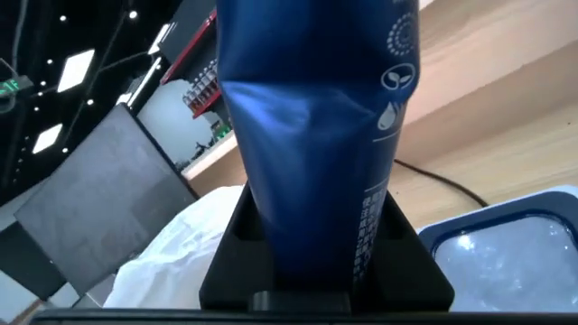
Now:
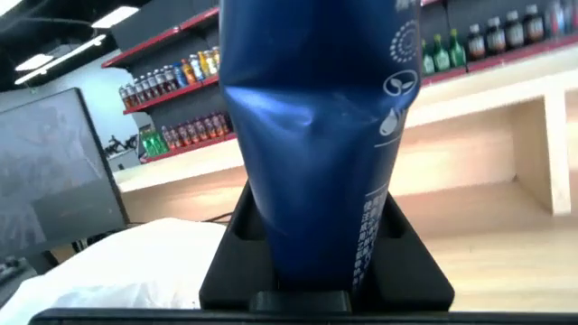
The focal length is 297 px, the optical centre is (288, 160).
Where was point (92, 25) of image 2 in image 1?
[148, 53]
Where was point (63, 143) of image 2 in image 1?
[130, 153]
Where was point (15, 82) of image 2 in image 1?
hidden
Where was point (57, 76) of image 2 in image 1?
[140, 107]
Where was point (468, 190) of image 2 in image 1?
[556, 53]
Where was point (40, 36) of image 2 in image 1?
[116, 79]
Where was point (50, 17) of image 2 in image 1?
[117, 60]
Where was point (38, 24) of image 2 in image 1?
[111, 70]
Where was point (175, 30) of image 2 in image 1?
[207, 23]
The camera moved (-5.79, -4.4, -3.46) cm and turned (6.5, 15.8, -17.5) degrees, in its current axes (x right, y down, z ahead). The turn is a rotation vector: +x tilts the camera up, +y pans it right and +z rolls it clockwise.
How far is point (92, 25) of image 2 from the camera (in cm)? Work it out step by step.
Same point in image 1: (148, 53)
Lens distortion: small
Corrected for the turn = (148, 53) rotated by (-6.5, -15.8, 17.5) degrees = (83, 20)
Shift in x = 83 - 92 = -9 px, too small to triangulate
Depth by eye: about 319.3 cm
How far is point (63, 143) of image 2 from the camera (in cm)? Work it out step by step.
Same point in image 1: (130, 153)
Lens distortion: small
Corrected for the turn = (130, 153) rotated by (-6.5, -15.8, 17.5) degrees = (13, 117)
Shift in x = 13 - 63 = -50 px
Pixels from centre = 13 - 288 = -275 px
Depth = (focal length * move right - pixels from centre * move ahead) / shift = (297 * (-5.79) - (-275) * (-3.46)) / (-50) = (-1719.63 - 951.5) / (-50) = -2671.13 / (-50) = 53.4 cm
